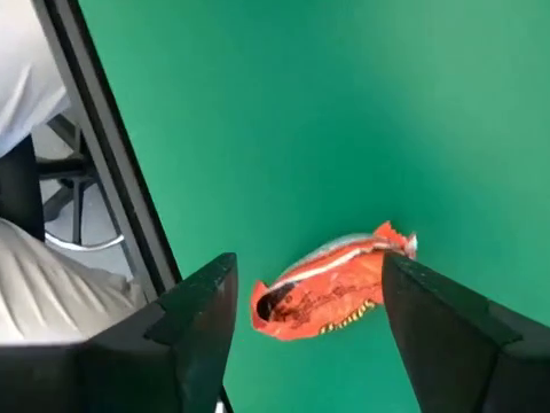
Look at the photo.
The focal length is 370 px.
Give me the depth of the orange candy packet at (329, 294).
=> The depth is 15.1 cm.
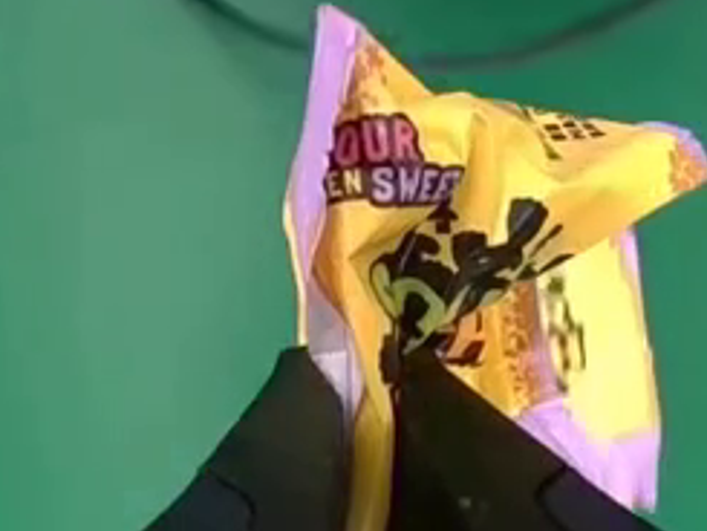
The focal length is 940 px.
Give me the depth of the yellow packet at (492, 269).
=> The depth is 10.1 cm.
